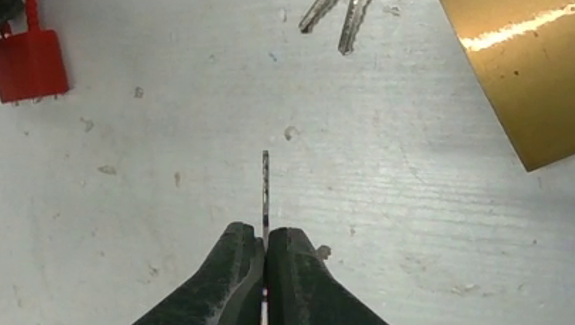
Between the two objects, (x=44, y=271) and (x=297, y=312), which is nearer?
(x=297, y=312)

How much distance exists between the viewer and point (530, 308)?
0.220 m

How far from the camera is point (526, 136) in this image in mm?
192

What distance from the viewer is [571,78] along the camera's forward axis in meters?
0.181

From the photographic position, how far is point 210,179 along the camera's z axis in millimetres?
271

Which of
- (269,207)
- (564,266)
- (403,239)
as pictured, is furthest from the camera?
(269,207)

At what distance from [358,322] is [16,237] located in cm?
30.4

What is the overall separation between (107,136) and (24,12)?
74mm

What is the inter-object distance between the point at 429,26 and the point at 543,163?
60mm

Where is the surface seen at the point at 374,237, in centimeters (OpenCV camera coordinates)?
(3.3, 2.9, 24.1)

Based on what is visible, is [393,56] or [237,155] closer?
[393,56]

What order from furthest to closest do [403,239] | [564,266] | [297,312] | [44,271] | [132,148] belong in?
[44,271] > [132,148] > [403,239] > [564,266] > [297,312]

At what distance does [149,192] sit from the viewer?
0.289 m

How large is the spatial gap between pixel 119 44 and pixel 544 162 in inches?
7.30

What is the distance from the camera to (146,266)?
300 mm

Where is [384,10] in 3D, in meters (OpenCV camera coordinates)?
(0.034, -0.054, 0.220)

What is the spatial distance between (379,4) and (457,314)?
11.8cm

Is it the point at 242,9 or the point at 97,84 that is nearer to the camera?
the point at 242,9

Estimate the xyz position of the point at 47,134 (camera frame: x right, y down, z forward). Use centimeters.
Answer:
(-12.3, -1.5, 31.2)

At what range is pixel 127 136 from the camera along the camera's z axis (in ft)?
0.945

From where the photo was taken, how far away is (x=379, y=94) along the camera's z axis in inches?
8.95

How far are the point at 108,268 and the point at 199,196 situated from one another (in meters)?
0.075

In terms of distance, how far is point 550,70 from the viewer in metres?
0.183
